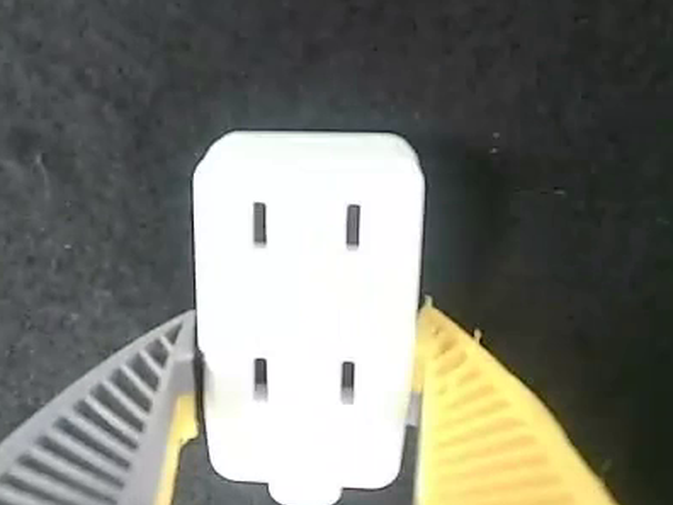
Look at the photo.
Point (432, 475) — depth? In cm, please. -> 9.1 centimetres.
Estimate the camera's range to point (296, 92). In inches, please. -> 4.7 inches.
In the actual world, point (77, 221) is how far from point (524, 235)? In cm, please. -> 7.2 centimetres.
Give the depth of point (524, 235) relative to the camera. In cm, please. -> 12.4 centimetres.
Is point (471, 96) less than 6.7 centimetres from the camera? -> No.
